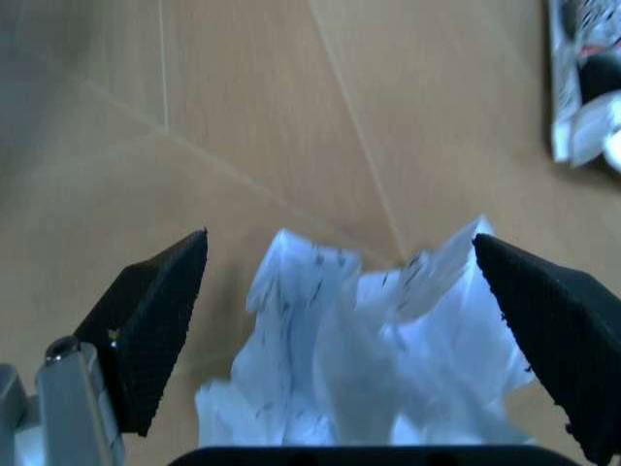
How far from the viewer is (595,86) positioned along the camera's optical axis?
0.20m

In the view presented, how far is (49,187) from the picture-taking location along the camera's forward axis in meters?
0.23

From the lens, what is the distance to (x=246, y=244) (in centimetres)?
20.2

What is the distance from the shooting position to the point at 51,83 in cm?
26.6

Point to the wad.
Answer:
[359,380]

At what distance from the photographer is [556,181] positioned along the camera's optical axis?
20.3cm

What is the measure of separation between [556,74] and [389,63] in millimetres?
115

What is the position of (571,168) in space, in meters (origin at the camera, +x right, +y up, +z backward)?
(0.176, 0.033, -0.206)

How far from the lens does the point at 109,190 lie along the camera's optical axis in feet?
0.73

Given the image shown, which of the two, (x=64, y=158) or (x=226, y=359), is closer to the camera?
(x=226, y=359)

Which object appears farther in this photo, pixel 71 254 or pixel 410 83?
pixel 410 83

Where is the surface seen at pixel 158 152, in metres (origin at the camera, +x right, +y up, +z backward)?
(-0.111, 0.045, -0.232)

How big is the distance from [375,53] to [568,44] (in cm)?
13.3

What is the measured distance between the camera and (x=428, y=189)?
0.21 meters

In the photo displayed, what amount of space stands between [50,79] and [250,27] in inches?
6.94

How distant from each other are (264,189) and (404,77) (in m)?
0.13

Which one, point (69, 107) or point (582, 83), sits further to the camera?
point (69, 107)

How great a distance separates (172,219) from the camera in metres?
0.21
